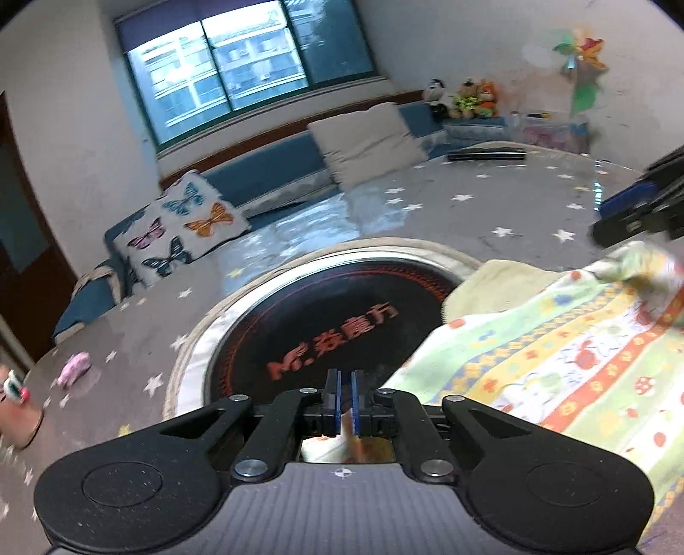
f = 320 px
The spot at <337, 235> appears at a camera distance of 400 millimetres.
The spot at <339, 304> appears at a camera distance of 284 millimetres.
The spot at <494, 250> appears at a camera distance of 279 millimetres.
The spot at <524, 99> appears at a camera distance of 1356 millimetres.
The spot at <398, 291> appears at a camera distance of 277 millimetres.
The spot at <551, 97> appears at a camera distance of 1186 millimetres.
